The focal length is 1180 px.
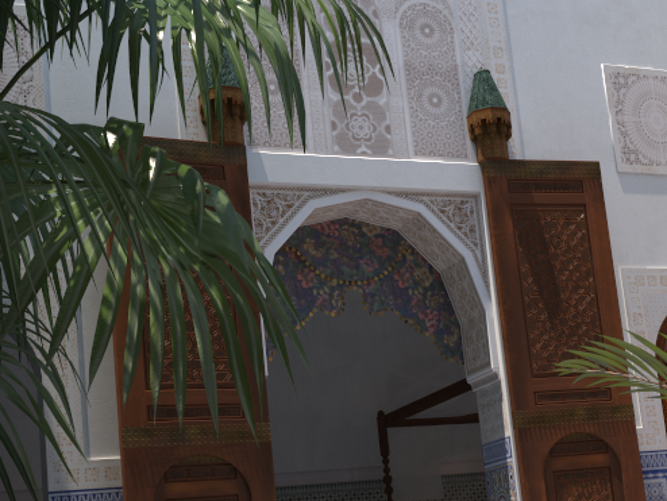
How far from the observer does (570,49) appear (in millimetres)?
5707

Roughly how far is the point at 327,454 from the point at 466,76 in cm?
309

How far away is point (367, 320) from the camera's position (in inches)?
315

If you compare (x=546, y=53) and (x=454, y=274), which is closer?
(x=454, y=274)

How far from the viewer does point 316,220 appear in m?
5.24

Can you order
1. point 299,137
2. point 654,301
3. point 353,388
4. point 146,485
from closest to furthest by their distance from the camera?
point 146,485
point 299,137
point 654,301
point 353,388

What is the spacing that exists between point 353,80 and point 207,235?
1918 millimetres

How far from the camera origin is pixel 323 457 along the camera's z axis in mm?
7594

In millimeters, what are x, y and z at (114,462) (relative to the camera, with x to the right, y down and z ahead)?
(-808, 786, 4413)

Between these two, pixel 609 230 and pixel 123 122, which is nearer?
pixel 123 122

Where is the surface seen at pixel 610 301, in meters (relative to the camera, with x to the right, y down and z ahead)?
(1.24, 0.23, 5.22)

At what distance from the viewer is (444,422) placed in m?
7.66

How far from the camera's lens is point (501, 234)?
5.18 metres

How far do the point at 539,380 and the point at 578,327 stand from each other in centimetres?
32

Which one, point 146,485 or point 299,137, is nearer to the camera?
point 146,485

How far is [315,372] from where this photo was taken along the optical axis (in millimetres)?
7751

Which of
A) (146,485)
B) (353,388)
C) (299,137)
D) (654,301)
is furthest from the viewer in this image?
(353,388)

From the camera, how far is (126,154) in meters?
3.40

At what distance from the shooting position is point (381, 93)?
5.27 metres

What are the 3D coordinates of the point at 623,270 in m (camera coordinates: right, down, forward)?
(1.35, 0.09, 5.44)

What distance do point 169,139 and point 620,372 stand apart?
2.16m

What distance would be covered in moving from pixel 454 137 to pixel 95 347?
2.12 meters

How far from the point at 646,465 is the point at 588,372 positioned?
2.33 ft
